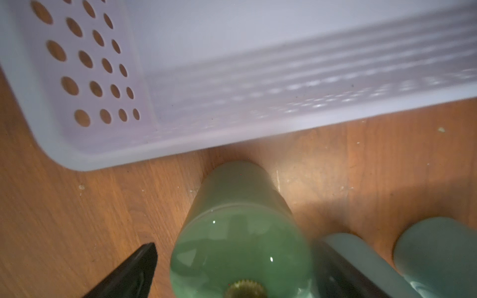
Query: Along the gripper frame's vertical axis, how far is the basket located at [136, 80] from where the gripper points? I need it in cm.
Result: 7.5 up
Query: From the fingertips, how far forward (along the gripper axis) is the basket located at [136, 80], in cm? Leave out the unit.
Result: 8.8
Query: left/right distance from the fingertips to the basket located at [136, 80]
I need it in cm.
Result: 8.2 to the left
